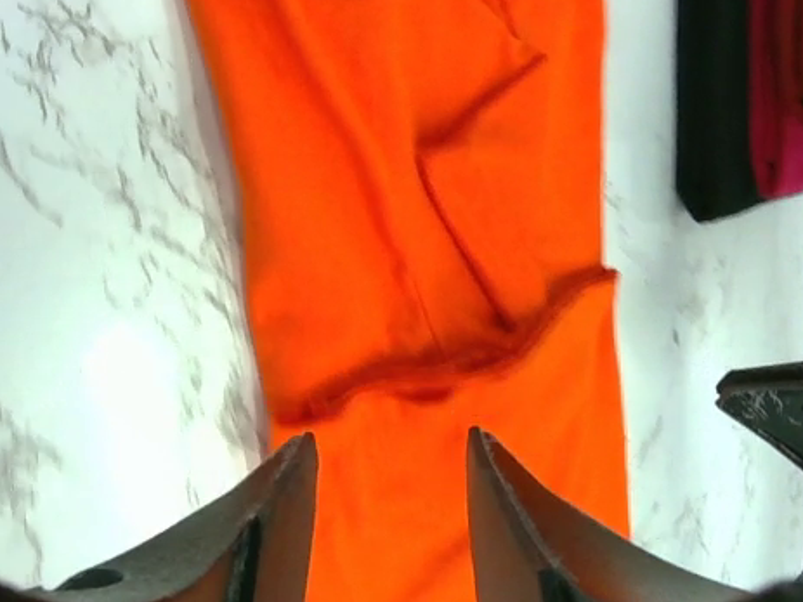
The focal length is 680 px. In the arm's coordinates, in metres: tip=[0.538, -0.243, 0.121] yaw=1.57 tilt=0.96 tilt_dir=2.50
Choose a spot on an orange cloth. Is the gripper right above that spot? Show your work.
Orange cloth: at (410, 85)
Going straight down, the gripper lands at: (190, 380)
Gap right in the picture ≈ 0.085 m
Gap up in the picture ≈ 0.103 m
Picture right, in the arm's axes = (cos(yaw), sin(yaw)) = (cos(1.57), sin(1.57)) = (0.001, 1.000)
Picture up, in the arm's axes = (-sin(yaw), cos(yaw)) = (-1.000, 0.001)
Move = gap right × picture right + gap up × picture up = 0.085 × (0.001, 1.000) + 0.103 × (-1.000, 0.001) = (-0.103, 0.085) m
Target = tip + move = (0.538, -0.243) + (-0.103, 0.085) = (0.435, -0.158) m
Length of the move = √((-0.103)² + 0.085²) = 0.134 m
Lined up (within 0.02 m)? 0.134 ≥ 0.02, so no
